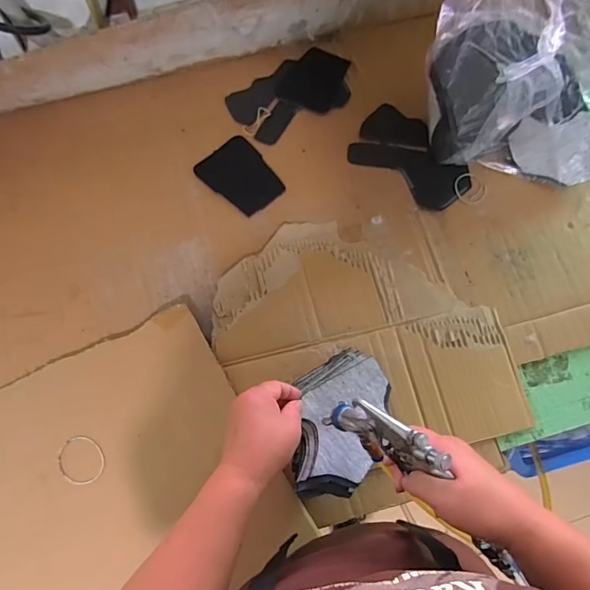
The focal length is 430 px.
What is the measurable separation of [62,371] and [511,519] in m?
0.560

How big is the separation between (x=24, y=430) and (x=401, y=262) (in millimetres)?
574

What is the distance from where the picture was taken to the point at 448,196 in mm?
679

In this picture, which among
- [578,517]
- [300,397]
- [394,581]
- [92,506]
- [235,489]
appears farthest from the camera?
[578,517]

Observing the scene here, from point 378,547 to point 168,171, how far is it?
1.968 feet

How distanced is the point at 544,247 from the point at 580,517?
3.354ft

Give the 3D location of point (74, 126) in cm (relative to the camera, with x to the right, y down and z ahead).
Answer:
(-36.0, -27.0, 72.6)

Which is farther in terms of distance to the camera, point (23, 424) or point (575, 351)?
point (575, 351)

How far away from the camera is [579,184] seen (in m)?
0.676

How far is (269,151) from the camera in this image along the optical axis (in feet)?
2.330

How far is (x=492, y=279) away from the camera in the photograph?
0.645 m

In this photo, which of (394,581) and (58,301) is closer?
(394,581)

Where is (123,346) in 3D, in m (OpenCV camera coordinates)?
(-0.239, 0.073, 0.584)

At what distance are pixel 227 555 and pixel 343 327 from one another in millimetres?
345

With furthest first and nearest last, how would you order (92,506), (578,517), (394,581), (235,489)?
(578,517)
(92,506)
(235,489)
(394,581)

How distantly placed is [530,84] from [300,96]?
34.2 cm

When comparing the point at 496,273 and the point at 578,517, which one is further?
the point at 578,517

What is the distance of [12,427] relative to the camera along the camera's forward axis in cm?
55.1

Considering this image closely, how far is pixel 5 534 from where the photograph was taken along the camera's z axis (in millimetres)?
509

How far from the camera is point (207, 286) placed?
63.5 centimetres

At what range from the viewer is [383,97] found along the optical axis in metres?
0.745

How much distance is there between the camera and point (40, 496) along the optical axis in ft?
1.714

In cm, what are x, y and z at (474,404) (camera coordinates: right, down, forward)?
(24.3, 15.2, 58.5)
